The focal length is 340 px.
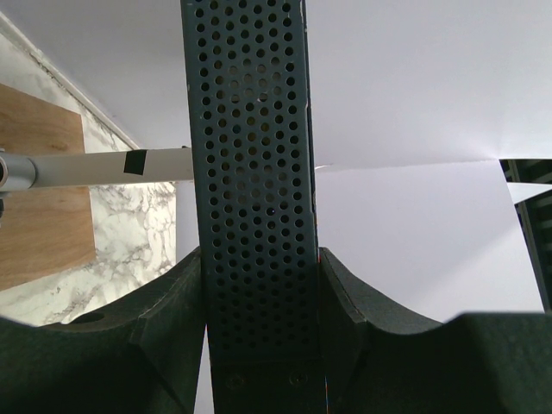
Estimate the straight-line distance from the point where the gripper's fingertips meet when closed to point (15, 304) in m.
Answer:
0.376

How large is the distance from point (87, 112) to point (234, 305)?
1.814 feet

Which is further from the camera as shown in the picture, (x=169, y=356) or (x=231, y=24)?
(x=231, y=24)

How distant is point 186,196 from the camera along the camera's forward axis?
995mm

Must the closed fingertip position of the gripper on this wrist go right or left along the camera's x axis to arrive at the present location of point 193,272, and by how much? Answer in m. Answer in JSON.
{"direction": "left", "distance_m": 0.022}

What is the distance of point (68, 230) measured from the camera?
45.6 centimetres

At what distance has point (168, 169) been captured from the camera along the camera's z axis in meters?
0.308

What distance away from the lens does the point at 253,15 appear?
0.378 ft

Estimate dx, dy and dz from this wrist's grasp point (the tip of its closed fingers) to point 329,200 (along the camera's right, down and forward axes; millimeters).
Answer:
(150, -49, 818)

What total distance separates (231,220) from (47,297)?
0.421 metres

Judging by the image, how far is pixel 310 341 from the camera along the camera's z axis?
125 mm

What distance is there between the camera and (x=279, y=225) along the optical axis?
123 mm

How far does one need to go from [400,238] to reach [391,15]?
0.619m

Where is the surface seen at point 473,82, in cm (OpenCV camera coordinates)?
(33.4, -22.0, 57.3)

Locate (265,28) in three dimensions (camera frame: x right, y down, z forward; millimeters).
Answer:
(-5, -63, 116)

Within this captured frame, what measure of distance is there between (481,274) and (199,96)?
0.966 meters

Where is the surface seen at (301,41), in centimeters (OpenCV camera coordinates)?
(0.8, -5.9, 11.6)

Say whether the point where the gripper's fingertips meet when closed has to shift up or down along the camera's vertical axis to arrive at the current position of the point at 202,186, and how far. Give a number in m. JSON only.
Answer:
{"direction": "up", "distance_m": 0.028}

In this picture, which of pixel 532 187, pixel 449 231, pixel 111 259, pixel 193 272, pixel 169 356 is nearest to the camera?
pixel 169 356

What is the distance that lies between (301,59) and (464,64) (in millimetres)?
528

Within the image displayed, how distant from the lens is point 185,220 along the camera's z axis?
0.965 meters

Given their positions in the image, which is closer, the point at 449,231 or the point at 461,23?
the point at 461,23

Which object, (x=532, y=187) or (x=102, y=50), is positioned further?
(x=532, y=187)

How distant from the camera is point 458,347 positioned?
37 mm

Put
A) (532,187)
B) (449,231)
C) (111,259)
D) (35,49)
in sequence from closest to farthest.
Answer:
(35,49)
(111,259)
(449,231)
(532,187)

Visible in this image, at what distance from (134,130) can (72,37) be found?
25.8cm

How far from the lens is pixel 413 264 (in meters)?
0.901
